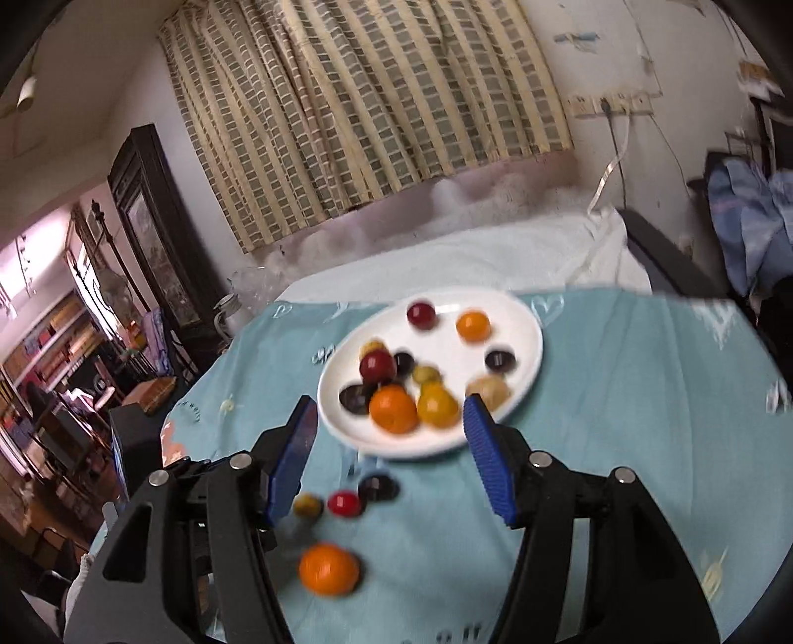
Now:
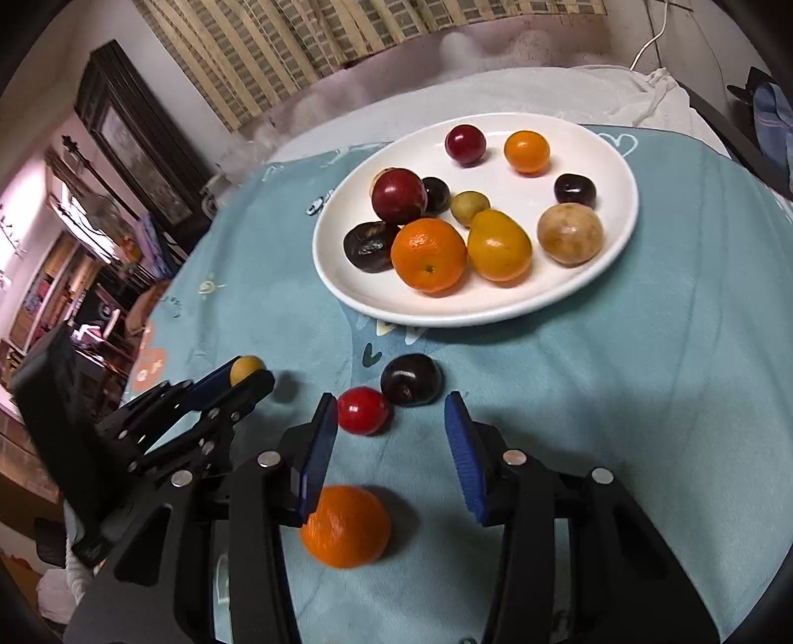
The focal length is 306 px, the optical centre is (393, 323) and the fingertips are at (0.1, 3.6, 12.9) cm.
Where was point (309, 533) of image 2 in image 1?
[304, 569]
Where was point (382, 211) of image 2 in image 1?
[365, 379]
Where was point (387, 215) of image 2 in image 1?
[368, 382]
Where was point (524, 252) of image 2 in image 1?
[452, 412]
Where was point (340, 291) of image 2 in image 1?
[334, 428]
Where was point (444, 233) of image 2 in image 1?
[401, 399]
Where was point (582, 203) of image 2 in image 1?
[499, 372]
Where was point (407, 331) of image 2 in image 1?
[377, 458]
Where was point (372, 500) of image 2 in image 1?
[348, 554]
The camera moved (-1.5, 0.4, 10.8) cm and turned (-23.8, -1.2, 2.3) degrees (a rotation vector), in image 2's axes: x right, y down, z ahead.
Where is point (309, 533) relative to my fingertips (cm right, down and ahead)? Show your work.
Same point in image 1: (304, 569)
Lens distortion: too large to triangulate
Depth ≈ 11.4 cm
Right of the camera ≈ -3.9 cm
Down from the camera ≈ 9.8 cm
From the fingertips = (right, down, depth) - fingertips = (-3.9, 9.8, 11.4) - (0.1, 3.6, 12.9) = (-4.0, 6.2, -1.5) cm
Is that point where the fingertips would close? no
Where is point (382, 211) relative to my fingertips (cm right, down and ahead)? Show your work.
Same point in image 1: (365, 379)
Lens distortion: too large to triangulate
Depth ≈ 20.5 cm
Right of the camera ≈ -0.8 cm
Down from the camera ≈ -7.9 cm
From the fingertips = (right, down, depth) - fingertips = (-0.8, -7.9, 20.5) - (0.1, 3.6, 12.9) = (-0.9, -11.5, 7.6) cm
Is that point where the fingertips would close? no
